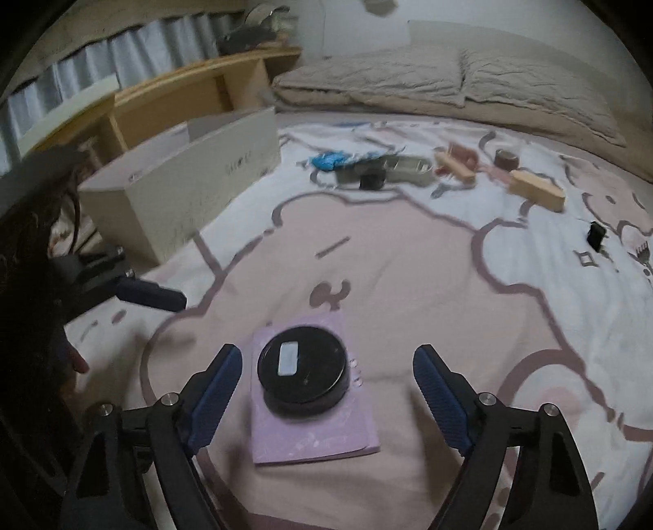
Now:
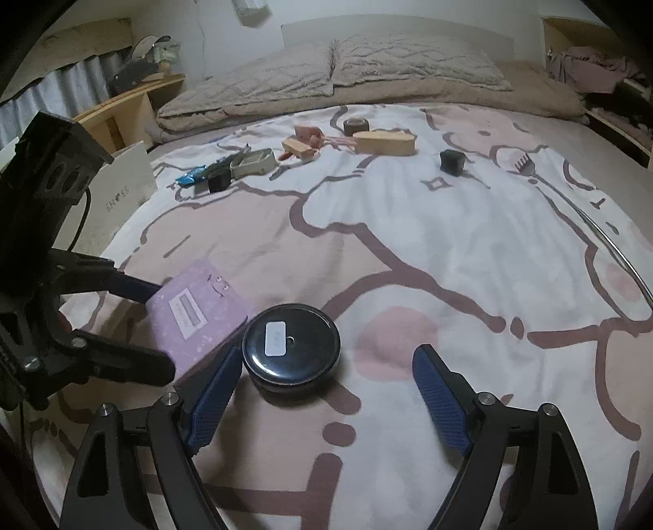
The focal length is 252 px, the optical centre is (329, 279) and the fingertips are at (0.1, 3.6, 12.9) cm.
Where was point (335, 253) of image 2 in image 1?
[527, 320]
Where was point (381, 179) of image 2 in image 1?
[542, 237]
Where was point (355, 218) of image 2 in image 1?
[535, 282]
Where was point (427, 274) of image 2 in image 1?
[581, 359]
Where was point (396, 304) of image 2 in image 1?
[560, 384]
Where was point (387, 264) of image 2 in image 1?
[558, 342]
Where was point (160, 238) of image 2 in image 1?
[303, 228]
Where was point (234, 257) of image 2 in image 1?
[420, 289]
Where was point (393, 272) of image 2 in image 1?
[561, 352]
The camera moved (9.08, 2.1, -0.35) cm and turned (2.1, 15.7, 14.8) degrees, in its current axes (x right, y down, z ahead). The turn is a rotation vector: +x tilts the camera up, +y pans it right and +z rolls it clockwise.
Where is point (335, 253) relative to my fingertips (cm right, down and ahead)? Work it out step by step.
Match in image 1: (527, 320)
Lens distortion: too large to triangulate
Estimated depth ≈ 17.2 cm
Right of the camera = (x − centre x) × depth ÷ focal length = (335 − 329) × 17.2 ÷ 252 = 0.4 cm
Down from the camera = (y − centre y) × depth ÷ focal length = (253 − 279) × 17.2 ÷ 252 = -1.8 cm
Offset = (right, down, depth) − fingertips = (0.4, -1.8, 17.2) − (0.1, 3.6, 12.9) = (0.3, -5.4, 4.3) cm
If I closed now, would that point be between the fingertips? no
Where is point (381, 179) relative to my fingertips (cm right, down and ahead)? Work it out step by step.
Match in image 1: (542, 237)
Lens distortion: too large to triangulate
Estimated depth ≈ 24.1 cm
Right of the camera ≈ 5.3 cm
Down from the camera ≈ -10.4 cm
Offset = (right, down, depth) − fingertips = (5.3, -10.4, 24.1) − (0.1, 3.6, 12.9) = (5.2, -14.0, 11.2) cm
If I closed now, would that point be between the fingertips? no
